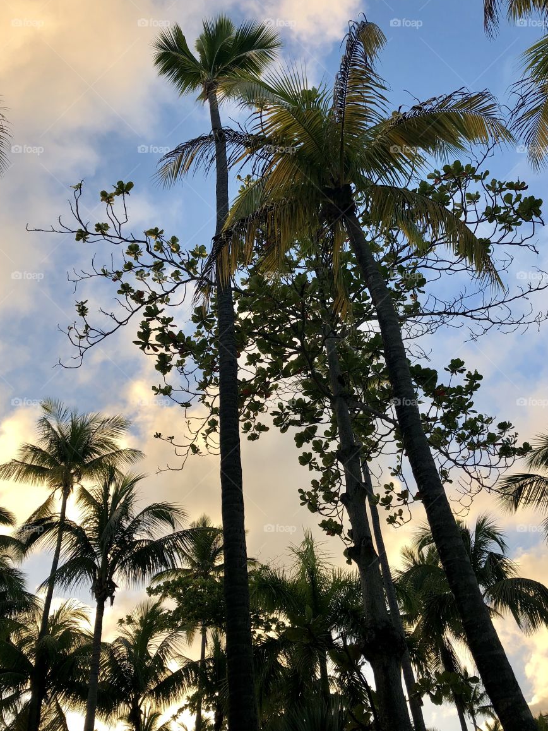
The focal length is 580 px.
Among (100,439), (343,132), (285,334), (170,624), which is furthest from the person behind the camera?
(100,439)

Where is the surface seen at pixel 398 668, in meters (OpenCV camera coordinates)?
(1.33, 3.23, 6.26)

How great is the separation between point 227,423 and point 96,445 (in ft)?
53.6

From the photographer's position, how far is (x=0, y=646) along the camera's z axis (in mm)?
18786

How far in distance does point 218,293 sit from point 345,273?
1.99m

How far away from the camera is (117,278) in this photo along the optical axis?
778 cm

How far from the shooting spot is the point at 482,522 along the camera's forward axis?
78.7 ft

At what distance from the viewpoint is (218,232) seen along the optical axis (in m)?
9.98

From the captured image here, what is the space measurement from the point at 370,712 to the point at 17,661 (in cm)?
1712

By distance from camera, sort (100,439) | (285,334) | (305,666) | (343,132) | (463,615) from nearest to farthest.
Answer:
1. (463,615)
2. (343,132)
3. (285,334)
4. (305,666)
5. (100,439)

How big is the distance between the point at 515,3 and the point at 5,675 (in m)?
22.2

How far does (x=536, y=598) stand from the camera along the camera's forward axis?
777 inches

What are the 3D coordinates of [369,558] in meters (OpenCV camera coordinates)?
(1.08, 2.18, 6.61)

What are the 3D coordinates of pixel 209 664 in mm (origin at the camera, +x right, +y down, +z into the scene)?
(-2211, 10288, 20094)

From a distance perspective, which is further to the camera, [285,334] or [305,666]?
[305,666]

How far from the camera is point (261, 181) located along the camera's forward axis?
28.0 feet

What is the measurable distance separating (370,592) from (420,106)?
6095mm

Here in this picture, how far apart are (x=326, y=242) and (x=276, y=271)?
33.6 inches

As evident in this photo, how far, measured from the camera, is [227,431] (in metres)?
7.84

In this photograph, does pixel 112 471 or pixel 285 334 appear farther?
pixel 112 471

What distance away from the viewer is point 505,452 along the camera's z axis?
7479mm

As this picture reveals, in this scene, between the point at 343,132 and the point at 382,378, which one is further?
the point at 382,378

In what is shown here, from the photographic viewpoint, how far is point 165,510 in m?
19.1
